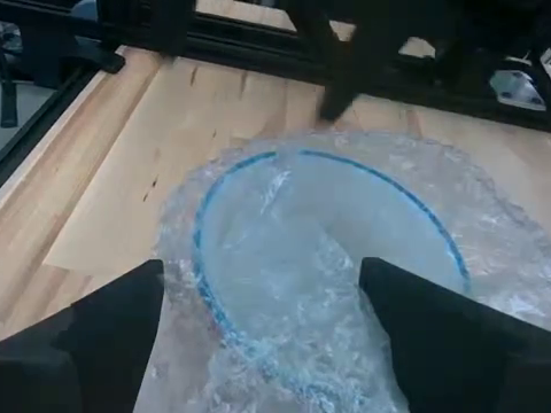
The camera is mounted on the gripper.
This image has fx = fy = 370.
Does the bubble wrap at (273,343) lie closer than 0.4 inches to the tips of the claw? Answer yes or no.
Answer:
No
